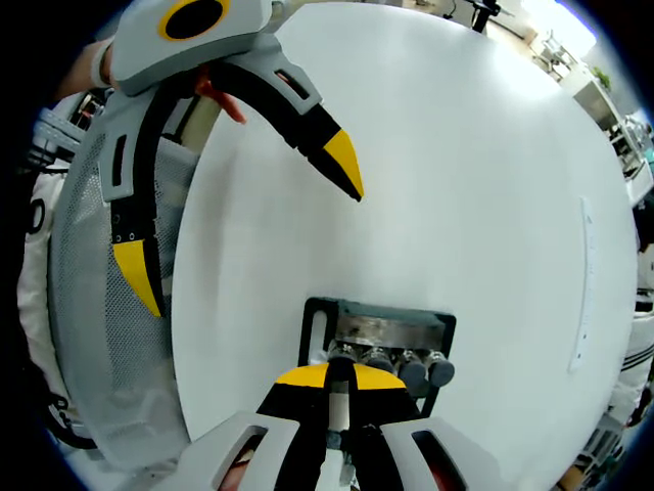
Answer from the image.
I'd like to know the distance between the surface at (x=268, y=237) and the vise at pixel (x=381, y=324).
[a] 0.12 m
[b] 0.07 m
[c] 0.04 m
a
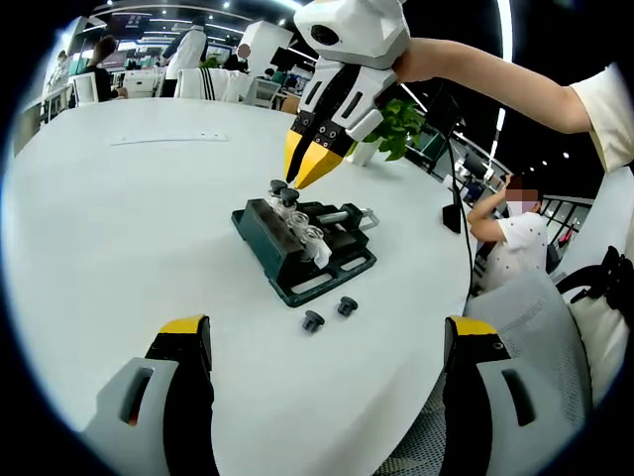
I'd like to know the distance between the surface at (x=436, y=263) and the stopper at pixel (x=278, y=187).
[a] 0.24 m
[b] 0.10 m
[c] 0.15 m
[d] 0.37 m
d
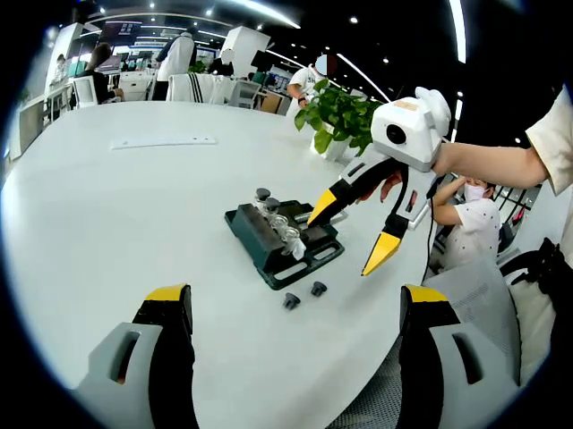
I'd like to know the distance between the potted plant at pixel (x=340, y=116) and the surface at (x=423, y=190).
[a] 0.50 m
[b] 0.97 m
a
